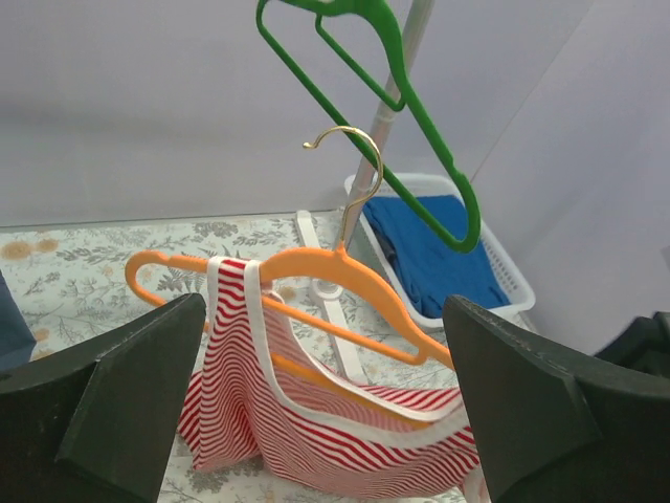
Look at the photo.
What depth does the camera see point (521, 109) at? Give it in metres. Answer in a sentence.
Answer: Its depth is about 0.848m.
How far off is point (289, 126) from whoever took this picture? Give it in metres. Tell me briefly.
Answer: 0.705m from the camera.
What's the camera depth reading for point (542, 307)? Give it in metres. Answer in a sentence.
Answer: The camera is 0.838m from point (542, 307).
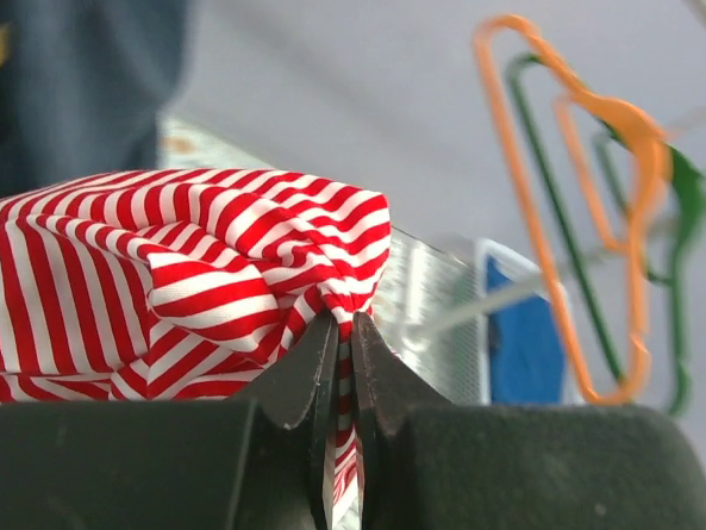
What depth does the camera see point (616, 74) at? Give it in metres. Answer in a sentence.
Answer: Its depth is about 0.589m.
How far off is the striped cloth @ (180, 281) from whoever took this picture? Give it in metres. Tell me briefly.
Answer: 0.134m from the camera.
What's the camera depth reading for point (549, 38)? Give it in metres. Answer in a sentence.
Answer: The camera is 0.558m from point (549, 38).
